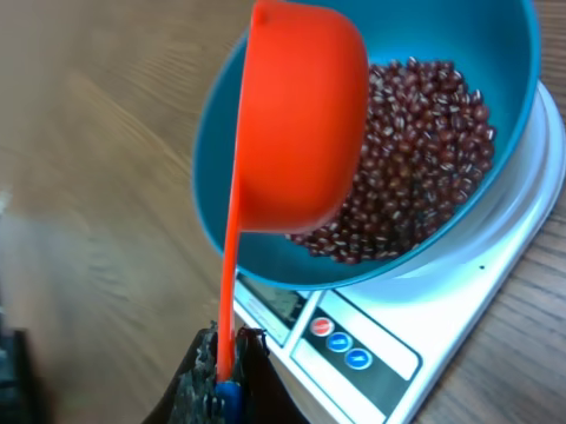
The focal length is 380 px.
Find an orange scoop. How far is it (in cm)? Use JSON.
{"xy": [303, 104], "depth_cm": 8.9}
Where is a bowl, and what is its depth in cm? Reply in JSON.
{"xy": [479, 33], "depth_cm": 17.4}
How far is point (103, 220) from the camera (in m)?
0.506
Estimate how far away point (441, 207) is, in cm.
18.1
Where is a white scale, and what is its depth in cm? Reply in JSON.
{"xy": [366, 337], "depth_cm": 21.3}
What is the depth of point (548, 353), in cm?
17.5
